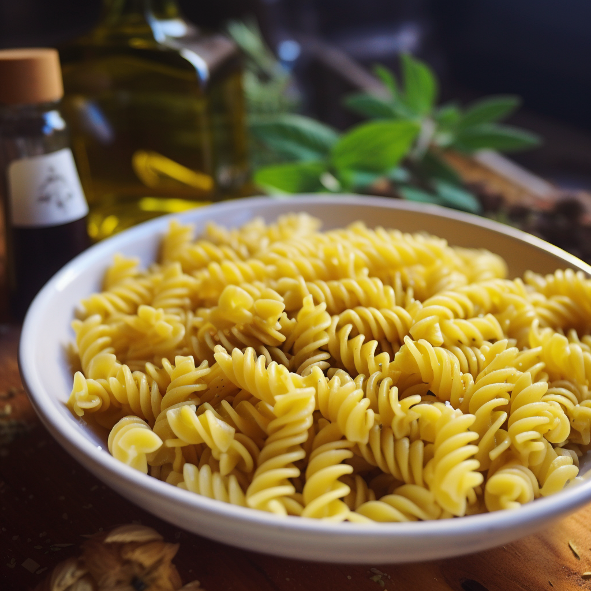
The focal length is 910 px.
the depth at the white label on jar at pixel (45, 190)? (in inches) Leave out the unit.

14.4

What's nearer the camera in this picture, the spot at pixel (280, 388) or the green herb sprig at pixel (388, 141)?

spot at pixel (280, 388)

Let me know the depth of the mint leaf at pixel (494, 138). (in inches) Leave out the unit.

18.8

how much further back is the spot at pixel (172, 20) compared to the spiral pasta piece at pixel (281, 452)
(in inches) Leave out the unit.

6.7

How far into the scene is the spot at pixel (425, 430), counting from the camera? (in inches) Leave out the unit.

10.9

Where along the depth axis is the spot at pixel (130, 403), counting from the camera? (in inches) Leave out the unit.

11.4

